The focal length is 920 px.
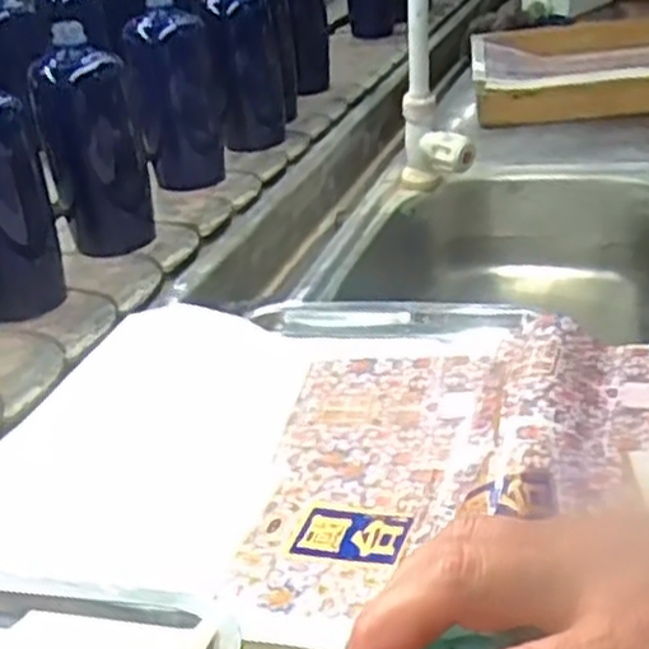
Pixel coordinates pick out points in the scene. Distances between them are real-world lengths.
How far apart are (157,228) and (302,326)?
286 mm

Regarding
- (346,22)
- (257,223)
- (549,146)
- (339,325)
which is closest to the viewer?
(339,325)

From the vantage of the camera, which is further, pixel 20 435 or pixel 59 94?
pixel 59 94

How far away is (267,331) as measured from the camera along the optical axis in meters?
0.722

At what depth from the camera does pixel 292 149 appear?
108.6 cm

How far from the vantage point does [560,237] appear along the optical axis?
3.392 feet

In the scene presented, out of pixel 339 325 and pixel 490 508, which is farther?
pixel 339 325

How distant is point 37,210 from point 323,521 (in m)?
0.414

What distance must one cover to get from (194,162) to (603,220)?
0.464 m

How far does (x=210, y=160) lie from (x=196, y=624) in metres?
0.802

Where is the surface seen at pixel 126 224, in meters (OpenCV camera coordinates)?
(-0.185, -0.093, 0.906)

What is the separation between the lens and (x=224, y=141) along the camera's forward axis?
1.152m

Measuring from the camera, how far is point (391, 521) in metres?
0.511

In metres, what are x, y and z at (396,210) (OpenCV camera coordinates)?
(0.078, -0.121, 0.996)

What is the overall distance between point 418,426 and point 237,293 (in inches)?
11.10

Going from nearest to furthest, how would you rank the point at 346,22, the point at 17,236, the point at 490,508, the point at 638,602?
1. the point at 638,602
2. the point at 490,508
3. the point at 17,236
4. the point at 346,22

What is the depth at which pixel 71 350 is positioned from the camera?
0.705 m

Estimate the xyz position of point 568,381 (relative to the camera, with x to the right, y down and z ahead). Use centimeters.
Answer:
(15.7, 3.6, 58.0)

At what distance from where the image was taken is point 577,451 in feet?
1.723

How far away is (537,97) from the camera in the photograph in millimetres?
1153

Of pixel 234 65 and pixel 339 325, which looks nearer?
pixel 339 325

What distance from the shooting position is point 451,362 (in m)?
0.649

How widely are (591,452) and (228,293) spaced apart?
0.379 m
